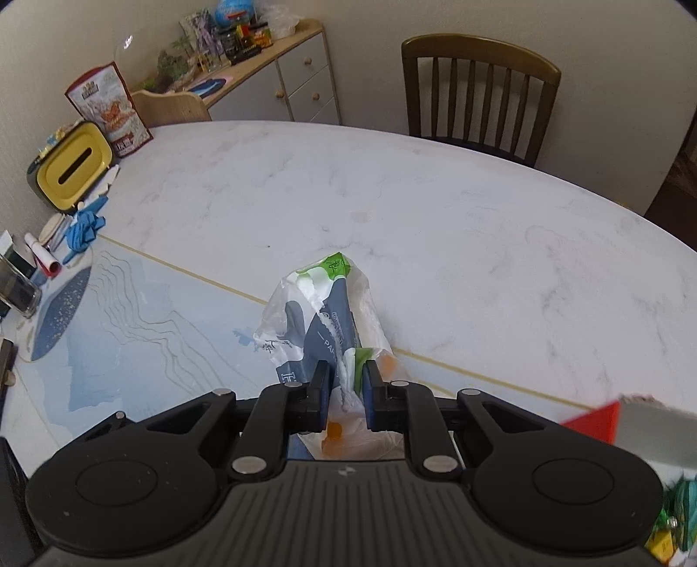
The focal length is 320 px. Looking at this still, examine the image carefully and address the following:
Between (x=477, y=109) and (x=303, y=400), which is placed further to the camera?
(x=477, y=109)

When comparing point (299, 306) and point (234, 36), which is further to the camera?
point (234, 36)

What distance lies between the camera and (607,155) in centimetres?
76.9

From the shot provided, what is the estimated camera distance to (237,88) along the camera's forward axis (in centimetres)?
62.5

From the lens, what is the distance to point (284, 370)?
0.168m

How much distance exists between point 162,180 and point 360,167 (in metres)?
0.344

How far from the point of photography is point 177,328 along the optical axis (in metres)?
0.317

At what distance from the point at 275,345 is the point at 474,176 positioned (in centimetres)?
33.1

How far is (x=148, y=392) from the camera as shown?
0.282m

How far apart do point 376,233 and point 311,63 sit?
0.841m

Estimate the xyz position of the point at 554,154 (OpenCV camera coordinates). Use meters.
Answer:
(0.727, -0.474, 0.888)

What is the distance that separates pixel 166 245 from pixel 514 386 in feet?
1.425

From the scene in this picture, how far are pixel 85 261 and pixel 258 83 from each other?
58.7cm

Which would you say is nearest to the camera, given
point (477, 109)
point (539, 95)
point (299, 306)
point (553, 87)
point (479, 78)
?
point (299, 306)

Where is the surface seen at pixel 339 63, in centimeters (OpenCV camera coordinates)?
(-1.9, -79.4, 94.2)

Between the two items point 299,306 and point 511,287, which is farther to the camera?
point 511,287

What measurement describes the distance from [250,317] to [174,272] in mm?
133

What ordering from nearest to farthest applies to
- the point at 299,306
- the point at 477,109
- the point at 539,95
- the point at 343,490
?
the point at 343,490
the point at 299,306
the point at 539,95
the point at 477,109

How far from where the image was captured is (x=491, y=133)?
869 millimetres

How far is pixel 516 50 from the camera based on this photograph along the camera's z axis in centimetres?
58.9

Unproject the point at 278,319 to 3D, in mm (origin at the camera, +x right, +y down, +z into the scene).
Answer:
(-36, 15, 174)

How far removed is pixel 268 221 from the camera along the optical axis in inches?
14.83

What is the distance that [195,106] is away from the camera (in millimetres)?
556
